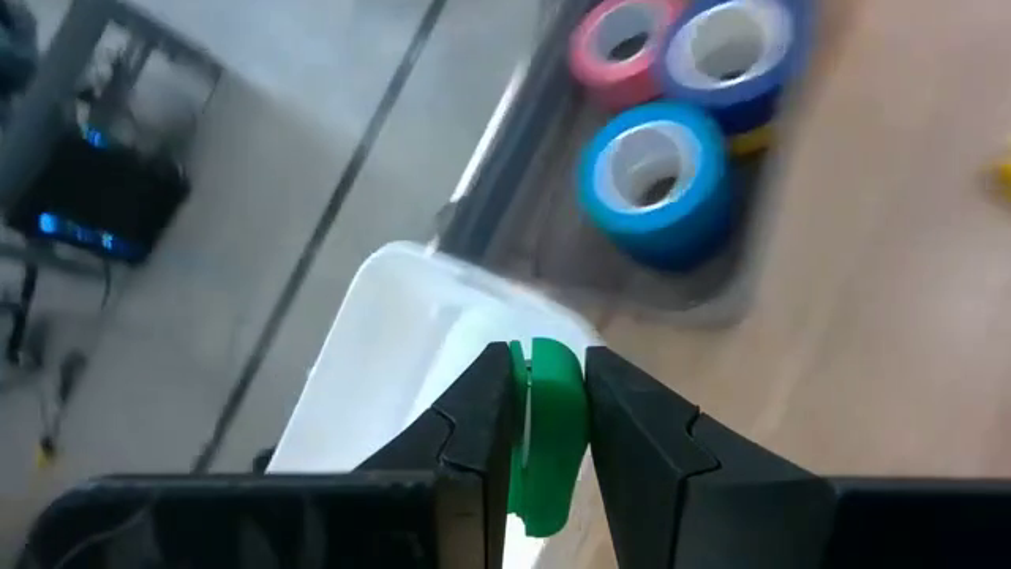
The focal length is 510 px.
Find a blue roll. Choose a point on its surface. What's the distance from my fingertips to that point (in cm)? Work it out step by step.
Where the fingertips would meet: at (556, 378), depth ≈ 11.0 cm
Blue roll: at (657, 166), depth ≈ 22.7 cm
Ahead = object depth − fingertip depth = 22.7 − 11.0 = 11.7 cm
Right of the fingertips ≈ 5.6 cm
Down from the fingertips ≈ -7.4 cm
Total distance = √(ahead² + right² + down²) = √(11.7² + 5.6² + (-7.4)²) = 14.9 cm
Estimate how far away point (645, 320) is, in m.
0.263
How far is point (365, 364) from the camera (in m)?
0.266
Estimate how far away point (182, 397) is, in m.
2.039
